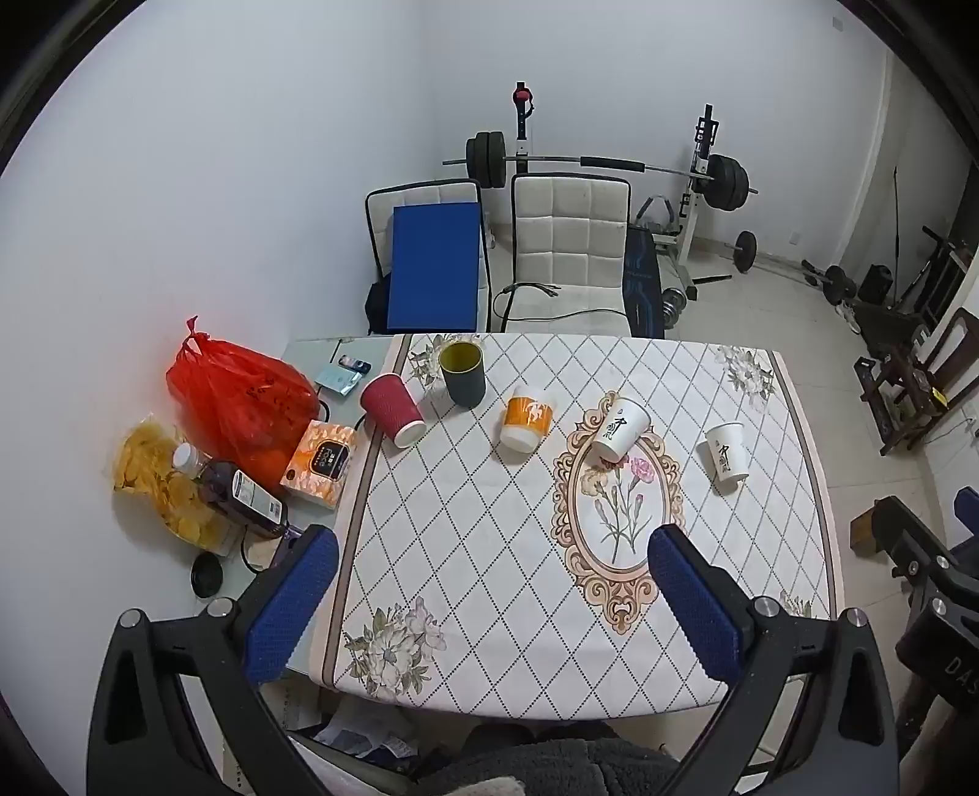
Q1. Figure out the length of the orange-and-white cup at pixel column 528, row 418. [inches]
A1. 4.0

Q2. What gripper opening do I need for the orange-and-white cup at pixel column 528, row 418? [inches]
A2. 2.7

Q3. Is the red paper cup at pixel column 385, row 399 small enough across to fit a 1.5 inches opening?
A3. no

Q4. Identify the one closer to the camera: the dark bottle at pixel column 226, row 487 or the red paper cup at pixel column 385, row 399.
A4. dark bottle

